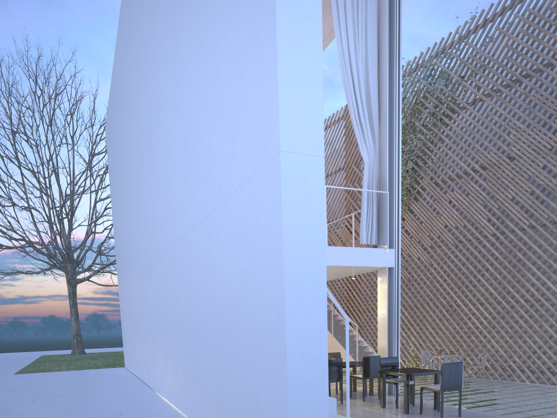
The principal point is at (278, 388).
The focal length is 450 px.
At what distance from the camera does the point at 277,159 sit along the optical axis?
1721mm

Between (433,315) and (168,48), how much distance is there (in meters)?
4.26

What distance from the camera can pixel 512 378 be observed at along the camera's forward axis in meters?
5.38

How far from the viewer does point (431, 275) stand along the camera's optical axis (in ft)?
19.6

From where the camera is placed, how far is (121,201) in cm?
681

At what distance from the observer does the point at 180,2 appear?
278cm

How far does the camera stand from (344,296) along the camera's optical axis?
759 cm

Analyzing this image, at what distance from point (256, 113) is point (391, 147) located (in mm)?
2718

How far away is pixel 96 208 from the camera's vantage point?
47.1 feet

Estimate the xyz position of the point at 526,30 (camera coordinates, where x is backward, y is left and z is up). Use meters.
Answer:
(-4.66, -2.58, 3.73)

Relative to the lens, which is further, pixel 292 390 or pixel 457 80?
pixel 457 80

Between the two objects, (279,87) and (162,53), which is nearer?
(279,87)

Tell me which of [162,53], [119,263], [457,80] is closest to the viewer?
[162,53]

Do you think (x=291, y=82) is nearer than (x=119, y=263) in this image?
Yes

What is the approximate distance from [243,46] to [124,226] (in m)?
5.34

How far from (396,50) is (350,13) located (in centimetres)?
50

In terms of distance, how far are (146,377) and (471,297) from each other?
4221mm

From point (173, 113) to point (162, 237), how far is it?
104 centimetres

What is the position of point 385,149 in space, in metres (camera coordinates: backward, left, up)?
(-4.05, -0.97, 2.17)

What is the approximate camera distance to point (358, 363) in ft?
14.4

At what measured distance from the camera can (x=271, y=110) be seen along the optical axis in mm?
1727

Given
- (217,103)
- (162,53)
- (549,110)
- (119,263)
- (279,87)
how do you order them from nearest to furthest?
(279,87) < (217,103) < (162,53) < (549,110) < (119,263)

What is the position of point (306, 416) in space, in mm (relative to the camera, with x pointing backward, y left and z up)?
(-1870, -117, -115)
